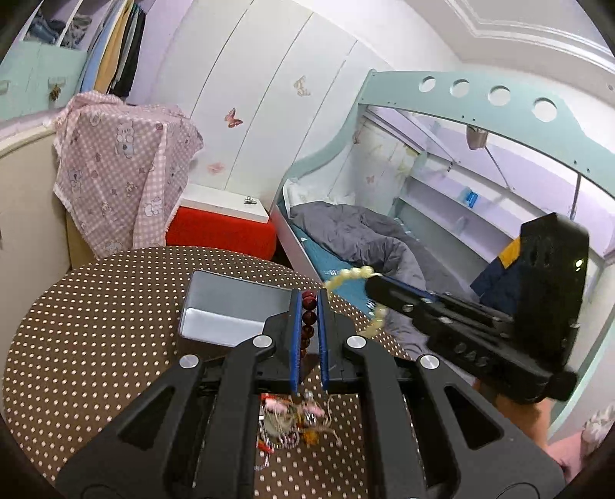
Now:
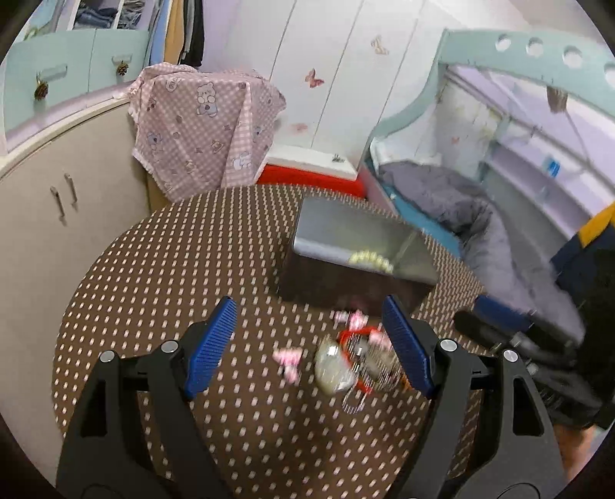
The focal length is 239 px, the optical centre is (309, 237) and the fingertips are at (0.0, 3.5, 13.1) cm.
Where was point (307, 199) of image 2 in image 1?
[197, 274]
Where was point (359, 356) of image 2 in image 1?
[257, 421]
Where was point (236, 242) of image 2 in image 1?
[138, 311]
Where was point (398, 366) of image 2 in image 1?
[296, 427]
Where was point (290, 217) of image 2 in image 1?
[187, 284]
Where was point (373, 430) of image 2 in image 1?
[282, 483]
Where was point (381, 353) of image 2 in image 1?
[278, 417]
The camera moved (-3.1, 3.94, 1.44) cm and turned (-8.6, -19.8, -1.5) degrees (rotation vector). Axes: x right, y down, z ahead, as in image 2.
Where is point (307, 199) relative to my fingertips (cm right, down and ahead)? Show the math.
In image 1: (197, 274)
Lens distortion: too large to triangulate
Estimated depth ≈ 24.5 cm
Right of the camera = (x − centre x) × depth ÷ focal length = (307 − 309) × 24.5 ÷ 239 = -0.2 cm
Down from the camera = (y − centre y) × depth ÷ focal length = (199 − 237) × 24.5 ÷ 239 = -3.9 cm
From the fingertips = (right, down, depth) − fingertips = (-0.2, -3.9, 24.5) − (0.0, 3.5, 13.1) = (-0.2, -7.4, 11.4) cm
If I closed now, would that point be between the fingertips? no
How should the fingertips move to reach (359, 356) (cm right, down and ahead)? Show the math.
In image 1: (257, 421)
Lens distortion: too large to triangulate
Estimated depth ≈ 18.4 cm
Right of the camera ≈ 4.3 cm
Down from the camera ≈ 10.3 cm
From the fingertips = (right, down, depth) − fingertips = (4.3, 10.3, 18.4) − (0.0, 3.5, 13.1) = (4.3, 6.8, 5.3) cm
If I closed now, would that point be between the fingertips? no
